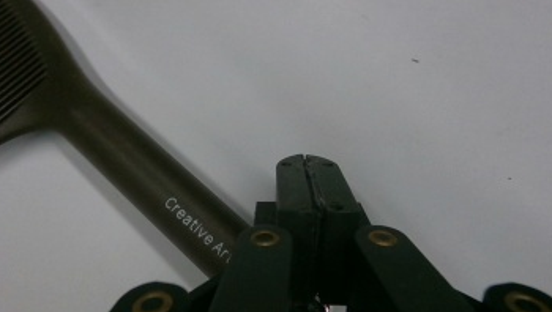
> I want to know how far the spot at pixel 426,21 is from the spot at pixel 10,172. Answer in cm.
Looks like 17.3 centimetres.
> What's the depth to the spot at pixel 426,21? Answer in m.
0.153 metres, roughly.
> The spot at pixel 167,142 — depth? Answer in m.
About 0.121 metres from the camera.
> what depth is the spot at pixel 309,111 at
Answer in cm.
About 13.1 centimetres from the camera.
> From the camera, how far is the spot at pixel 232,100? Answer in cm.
Roughly 13.0 centimetres from the viewpoint.
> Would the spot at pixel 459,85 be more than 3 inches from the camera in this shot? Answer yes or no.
Yes.
